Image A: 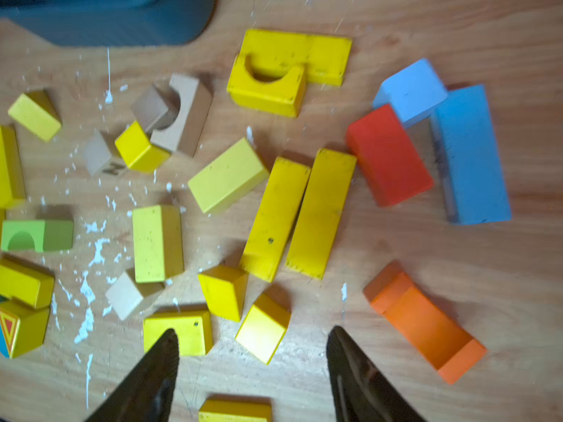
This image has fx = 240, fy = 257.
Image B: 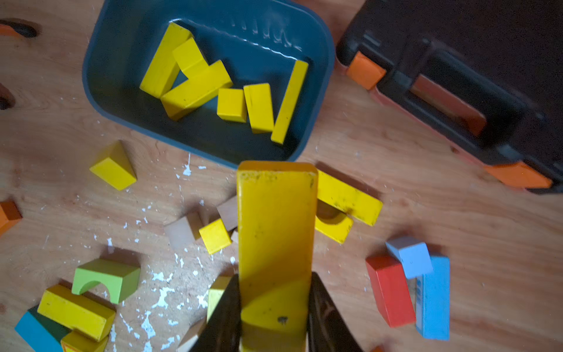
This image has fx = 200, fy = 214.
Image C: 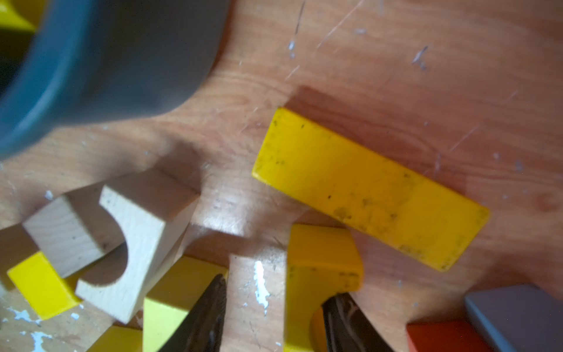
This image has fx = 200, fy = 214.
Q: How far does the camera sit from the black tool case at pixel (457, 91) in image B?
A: About 0.21 meters
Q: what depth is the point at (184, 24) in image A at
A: About 0.20 meters
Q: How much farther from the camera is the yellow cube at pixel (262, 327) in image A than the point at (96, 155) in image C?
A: 0.06 meters
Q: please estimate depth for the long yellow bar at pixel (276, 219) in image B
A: About 0.07 meters
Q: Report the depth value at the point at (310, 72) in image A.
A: About 0.19 meters
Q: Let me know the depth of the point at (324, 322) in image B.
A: About 0.07 meters
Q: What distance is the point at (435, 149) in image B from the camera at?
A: About 0.25 meters
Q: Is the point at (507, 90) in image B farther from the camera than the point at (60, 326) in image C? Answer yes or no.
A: Yes
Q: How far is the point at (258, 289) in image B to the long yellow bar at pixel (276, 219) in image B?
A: About 0.03 meters
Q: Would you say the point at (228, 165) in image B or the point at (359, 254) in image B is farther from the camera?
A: The point at (359, 254) in image B
